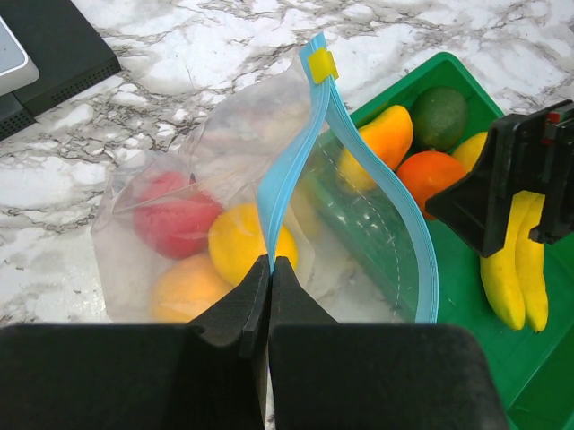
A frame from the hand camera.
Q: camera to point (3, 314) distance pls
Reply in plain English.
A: It's 30.5 centimeters away.
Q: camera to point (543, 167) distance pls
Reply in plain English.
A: It's 22.9 centimeters away.
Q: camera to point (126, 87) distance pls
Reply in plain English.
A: It's 37.6 centimeters away.
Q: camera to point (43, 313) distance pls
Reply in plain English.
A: It's 31.2 centimeters away.
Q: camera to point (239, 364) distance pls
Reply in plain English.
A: It's 4.9 centimeters away.
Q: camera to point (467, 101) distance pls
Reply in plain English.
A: It's 41.1 centimeters away.
